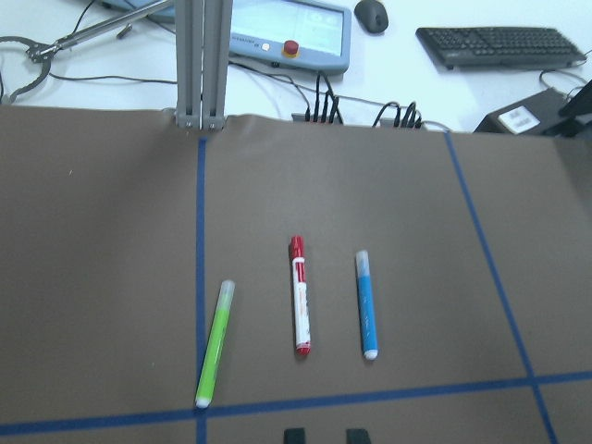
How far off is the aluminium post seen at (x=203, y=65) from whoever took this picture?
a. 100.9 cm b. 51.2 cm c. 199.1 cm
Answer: b
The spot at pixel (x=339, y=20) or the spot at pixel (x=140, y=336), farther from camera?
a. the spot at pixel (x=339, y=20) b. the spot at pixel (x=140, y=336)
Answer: a
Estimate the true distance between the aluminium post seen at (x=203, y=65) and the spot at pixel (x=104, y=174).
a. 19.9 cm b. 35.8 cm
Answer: a
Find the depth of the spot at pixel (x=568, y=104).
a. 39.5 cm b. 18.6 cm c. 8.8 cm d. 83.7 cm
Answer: d
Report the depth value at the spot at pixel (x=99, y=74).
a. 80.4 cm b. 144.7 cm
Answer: a
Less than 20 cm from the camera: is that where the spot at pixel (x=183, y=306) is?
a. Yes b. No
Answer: b
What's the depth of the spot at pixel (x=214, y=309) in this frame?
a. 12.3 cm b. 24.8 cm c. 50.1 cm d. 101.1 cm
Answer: c
